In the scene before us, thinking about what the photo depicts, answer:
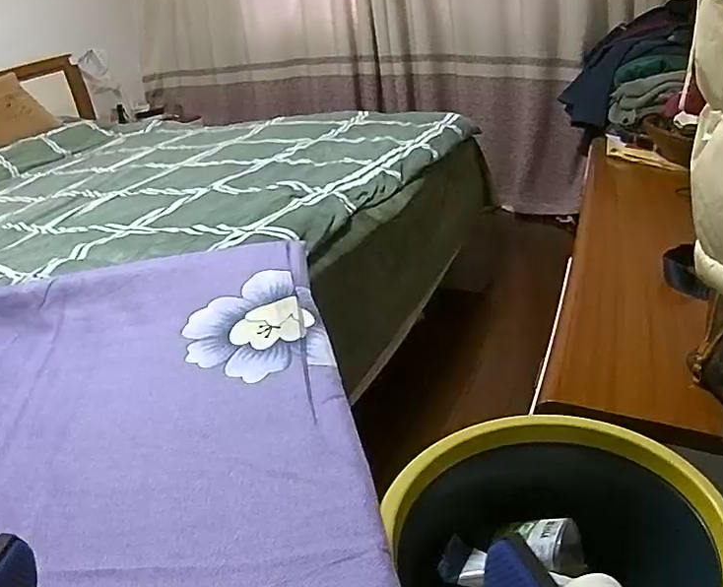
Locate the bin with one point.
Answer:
(564, 572)

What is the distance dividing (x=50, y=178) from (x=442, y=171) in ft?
4.537

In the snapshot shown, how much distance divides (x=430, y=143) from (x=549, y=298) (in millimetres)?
772

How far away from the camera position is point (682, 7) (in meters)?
2.176

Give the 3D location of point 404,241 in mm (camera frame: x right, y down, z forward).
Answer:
(109, -130, 1519)

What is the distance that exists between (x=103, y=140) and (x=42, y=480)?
2.605 meters

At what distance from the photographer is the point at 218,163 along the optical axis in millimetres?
1819

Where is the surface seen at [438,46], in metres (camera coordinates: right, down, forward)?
(0.415, -1.224, 2.819)

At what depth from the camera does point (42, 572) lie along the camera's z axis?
242 millimetres

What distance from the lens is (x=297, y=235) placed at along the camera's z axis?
1138 millimetres

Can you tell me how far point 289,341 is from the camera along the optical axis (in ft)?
1.389

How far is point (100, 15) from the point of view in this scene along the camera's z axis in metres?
3.056

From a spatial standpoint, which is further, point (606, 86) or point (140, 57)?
point (140, 57)

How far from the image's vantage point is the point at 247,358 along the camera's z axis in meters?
0.414

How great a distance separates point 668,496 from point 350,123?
2.009m

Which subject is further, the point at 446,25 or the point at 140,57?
the point at 140,57

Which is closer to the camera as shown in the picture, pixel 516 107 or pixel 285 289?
pixel 285 289

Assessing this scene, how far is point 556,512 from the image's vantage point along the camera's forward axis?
418mm
